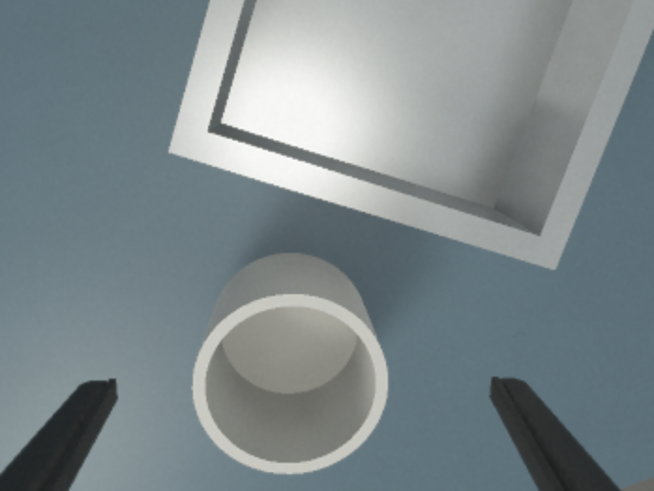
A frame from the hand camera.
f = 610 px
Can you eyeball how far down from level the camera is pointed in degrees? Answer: 74
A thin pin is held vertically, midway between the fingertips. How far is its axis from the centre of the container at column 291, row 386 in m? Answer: 0.022
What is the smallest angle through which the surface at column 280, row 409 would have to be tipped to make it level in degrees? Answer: 89
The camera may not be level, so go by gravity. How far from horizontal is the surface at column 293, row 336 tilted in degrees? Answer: 0
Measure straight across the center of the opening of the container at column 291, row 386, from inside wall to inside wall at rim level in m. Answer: 0.044
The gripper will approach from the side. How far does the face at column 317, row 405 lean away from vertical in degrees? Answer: 1
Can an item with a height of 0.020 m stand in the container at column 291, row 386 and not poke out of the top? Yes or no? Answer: Yes
